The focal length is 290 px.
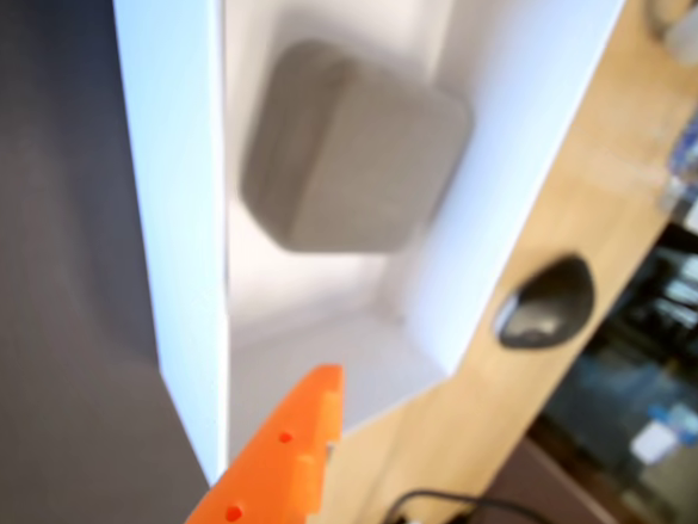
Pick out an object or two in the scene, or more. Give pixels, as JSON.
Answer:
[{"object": "bin", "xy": [174, 209]}, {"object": "dark computer mouse", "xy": [543, 303]}, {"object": "usb", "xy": [350, 149]}]

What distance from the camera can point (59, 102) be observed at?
14.7cm

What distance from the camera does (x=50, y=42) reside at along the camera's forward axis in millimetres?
135

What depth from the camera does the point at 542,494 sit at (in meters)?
1.177

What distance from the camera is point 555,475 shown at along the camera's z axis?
3.824ft

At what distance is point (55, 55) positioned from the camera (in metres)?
0.138
